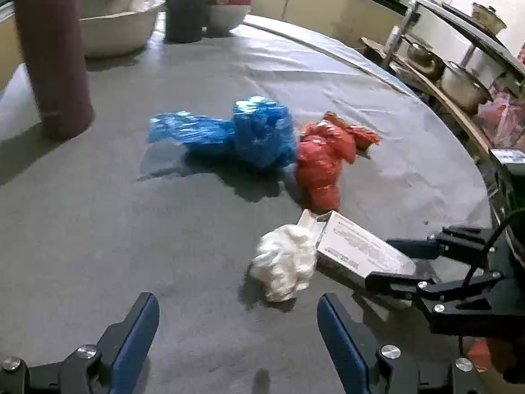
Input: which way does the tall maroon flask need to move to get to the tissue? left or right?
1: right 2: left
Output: 1
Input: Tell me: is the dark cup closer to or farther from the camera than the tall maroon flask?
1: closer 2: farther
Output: 2
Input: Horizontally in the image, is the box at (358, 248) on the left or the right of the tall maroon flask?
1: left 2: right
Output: 2
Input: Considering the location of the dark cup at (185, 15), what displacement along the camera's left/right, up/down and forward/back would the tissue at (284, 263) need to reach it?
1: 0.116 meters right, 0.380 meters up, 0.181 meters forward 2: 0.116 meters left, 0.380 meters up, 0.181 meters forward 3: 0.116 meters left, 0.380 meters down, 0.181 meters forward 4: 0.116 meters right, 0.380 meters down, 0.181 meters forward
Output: 2
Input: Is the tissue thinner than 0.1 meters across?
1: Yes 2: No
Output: 1
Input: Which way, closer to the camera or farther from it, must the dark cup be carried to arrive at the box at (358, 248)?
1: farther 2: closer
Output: 2
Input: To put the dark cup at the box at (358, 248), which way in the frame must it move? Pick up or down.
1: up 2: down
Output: 2
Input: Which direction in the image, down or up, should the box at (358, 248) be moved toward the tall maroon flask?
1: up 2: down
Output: 1
